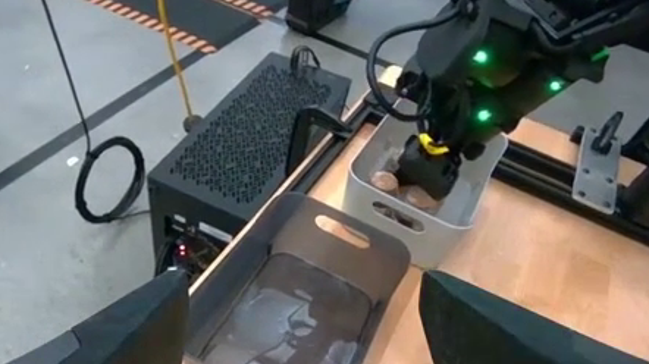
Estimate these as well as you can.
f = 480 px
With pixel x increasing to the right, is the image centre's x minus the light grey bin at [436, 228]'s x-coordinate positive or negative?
negative
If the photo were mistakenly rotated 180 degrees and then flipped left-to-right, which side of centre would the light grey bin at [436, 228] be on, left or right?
right
